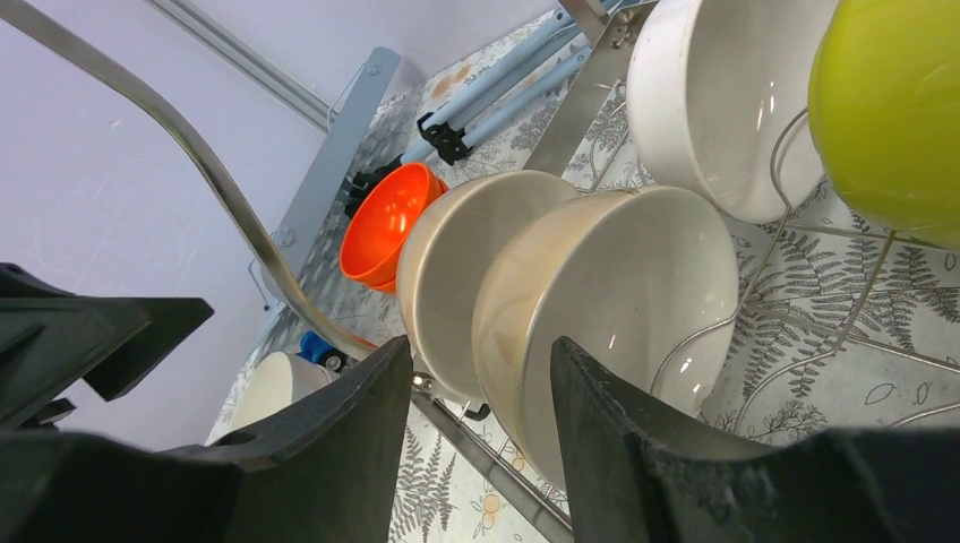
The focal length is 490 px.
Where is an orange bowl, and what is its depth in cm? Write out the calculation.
Position in the image: (394, 204)
Opposite edges: (356, 279), (422, 164)
Size in the image = √((422 - 356)² + (279 - 164)²) = 133 px
Real size ≈ 11.0 cm
Depth = focal length · real size / size in the image = 490 · 11.0 / 133 = 40.5 cm
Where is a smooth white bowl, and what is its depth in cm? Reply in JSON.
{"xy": [288, 379], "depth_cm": 34.9}
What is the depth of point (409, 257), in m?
0.22
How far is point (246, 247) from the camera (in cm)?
74.3
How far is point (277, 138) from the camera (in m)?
0.79
